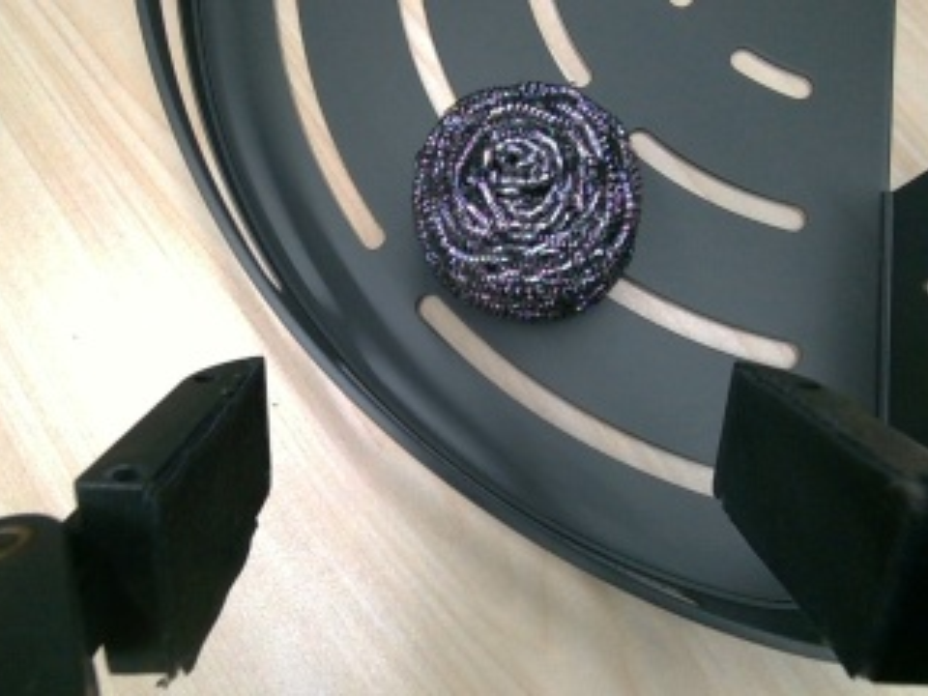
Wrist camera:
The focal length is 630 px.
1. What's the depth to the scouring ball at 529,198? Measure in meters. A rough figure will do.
0.15
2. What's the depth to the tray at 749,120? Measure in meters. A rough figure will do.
0.19
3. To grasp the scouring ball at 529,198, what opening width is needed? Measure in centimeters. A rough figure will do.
5
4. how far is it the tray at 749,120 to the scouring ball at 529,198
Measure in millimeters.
87
